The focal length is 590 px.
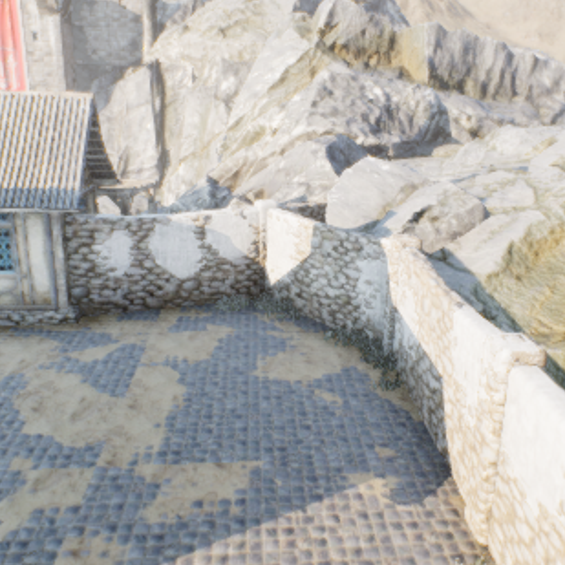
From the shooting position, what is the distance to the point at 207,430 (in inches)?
478

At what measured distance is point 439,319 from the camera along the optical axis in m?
11.3

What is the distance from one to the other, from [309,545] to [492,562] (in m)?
2.73

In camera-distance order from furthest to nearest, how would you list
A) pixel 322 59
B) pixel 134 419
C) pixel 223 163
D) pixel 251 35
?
pixel 251 35 > pixel 322 59 > pixel 223 163 > pixel 134 419

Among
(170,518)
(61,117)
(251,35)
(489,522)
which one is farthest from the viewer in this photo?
(251,35)

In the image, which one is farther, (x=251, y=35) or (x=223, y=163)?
(x=251, y=35)

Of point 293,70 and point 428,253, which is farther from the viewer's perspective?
point 293,70

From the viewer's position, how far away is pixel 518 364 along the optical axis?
8.13 m

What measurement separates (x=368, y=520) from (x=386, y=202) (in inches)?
454

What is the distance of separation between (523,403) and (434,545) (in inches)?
115

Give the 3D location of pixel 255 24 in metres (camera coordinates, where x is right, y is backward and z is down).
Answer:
(-2.05, -44.30, -19.90)

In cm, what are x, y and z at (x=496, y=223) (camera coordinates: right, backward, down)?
(609, -1623, -168)

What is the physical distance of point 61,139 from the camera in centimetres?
1697

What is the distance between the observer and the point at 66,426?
12282 millimetres

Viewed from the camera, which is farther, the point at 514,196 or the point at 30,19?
the point at 30,19

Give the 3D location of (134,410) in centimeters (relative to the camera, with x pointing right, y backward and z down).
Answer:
(-314, -1288, 271)

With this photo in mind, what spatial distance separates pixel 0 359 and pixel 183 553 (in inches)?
340

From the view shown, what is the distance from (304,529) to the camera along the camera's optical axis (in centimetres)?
945

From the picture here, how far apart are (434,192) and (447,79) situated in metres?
20.5

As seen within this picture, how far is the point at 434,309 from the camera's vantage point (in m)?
11.6

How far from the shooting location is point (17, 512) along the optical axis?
9894mm

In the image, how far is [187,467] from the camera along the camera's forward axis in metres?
11.0

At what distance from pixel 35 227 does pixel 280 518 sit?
11148mm
